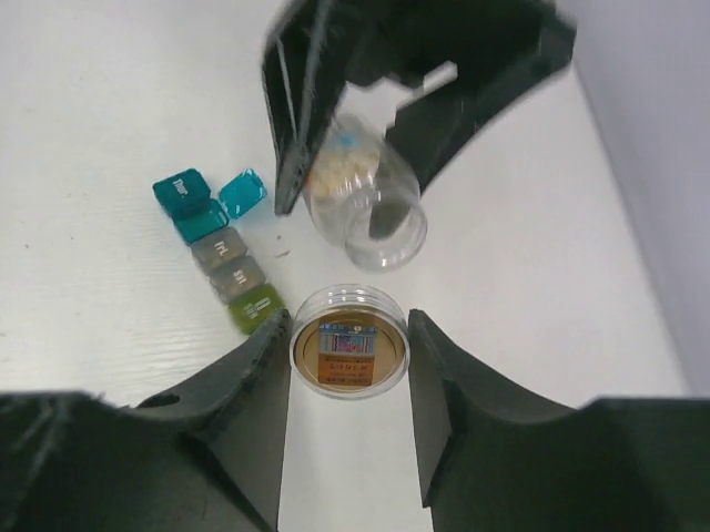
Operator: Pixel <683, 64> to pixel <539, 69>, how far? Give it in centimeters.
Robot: 51.2
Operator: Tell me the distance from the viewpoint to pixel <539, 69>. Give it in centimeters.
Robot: 17.1
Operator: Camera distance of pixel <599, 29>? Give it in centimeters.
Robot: 62.0
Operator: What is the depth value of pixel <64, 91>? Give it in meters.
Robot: 0.362
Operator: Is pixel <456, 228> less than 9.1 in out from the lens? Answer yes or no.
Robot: no
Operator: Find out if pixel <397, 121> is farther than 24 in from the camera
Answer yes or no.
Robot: no
